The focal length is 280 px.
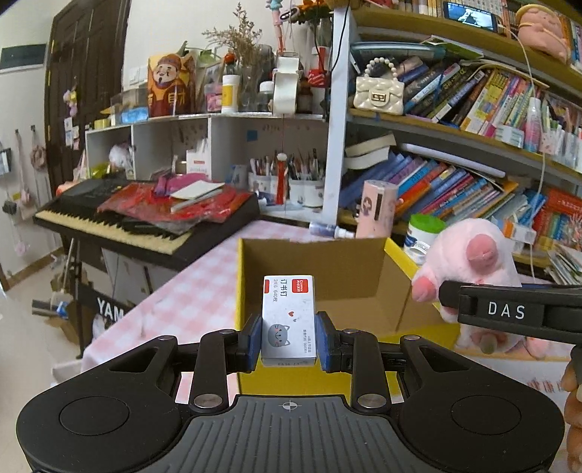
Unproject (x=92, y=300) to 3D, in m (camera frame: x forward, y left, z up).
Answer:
(0.991, 0.886, -0.272)

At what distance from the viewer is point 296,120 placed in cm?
95.9

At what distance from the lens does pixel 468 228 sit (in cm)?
16.7

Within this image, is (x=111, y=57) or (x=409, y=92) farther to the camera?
(x=111, y=57)

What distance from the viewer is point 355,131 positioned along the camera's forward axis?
29.39 inches

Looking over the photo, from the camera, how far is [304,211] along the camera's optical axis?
88.1cm

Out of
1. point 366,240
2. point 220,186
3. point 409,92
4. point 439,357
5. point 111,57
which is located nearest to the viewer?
point 439,357

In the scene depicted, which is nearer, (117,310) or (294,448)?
(294,448)

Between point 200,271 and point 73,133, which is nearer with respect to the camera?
point 200,271

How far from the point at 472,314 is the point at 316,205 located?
81.3 centimetres

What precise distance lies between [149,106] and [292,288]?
36.74 inches

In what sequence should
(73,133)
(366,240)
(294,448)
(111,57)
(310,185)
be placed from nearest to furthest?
(294,448) → (366,240) → (310,185) → (111,57) → (73,133)

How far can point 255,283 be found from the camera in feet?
1.392

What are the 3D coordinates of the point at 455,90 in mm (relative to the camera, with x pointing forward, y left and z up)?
(566, -425, 387)

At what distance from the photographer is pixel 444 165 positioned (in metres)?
0.660

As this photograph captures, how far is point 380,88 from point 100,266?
6.557 ft

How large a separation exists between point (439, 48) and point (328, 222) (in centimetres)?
54.9

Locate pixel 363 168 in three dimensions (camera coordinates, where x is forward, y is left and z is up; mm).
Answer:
(695, -188, 177)

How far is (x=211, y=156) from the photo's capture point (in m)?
0.852

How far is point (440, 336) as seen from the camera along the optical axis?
0.244 m

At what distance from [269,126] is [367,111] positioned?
1.571 feet

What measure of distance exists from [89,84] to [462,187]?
1981 mm

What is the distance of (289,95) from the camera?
601mm
